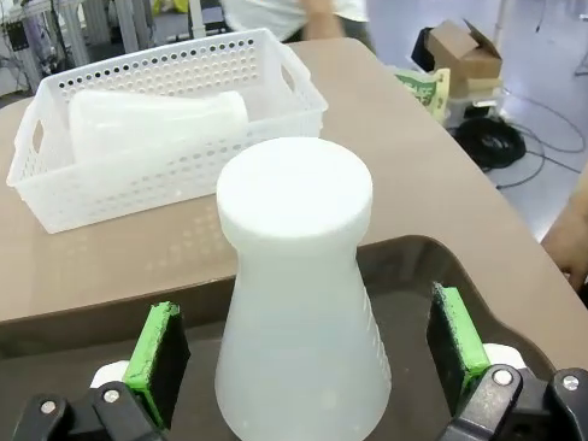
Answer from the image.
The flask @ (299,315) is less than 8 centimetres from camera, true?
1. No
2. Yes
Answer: 1
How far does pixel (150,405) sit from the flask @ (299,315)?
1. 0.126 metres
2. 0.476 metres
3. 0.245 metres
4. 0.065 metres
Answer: 4
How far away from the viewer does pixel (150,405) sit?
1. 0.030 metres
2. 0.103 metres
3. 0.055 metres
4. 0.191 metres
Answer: 2
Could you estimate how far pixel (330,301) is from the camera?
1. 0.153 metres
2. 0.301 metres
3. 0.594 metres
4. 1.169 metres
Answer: 1
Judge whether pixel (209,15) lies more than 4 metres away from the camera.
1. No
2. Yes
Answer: 1
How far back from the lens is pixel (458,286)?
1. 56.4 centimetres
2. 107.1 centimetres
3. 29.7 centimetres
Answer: 3
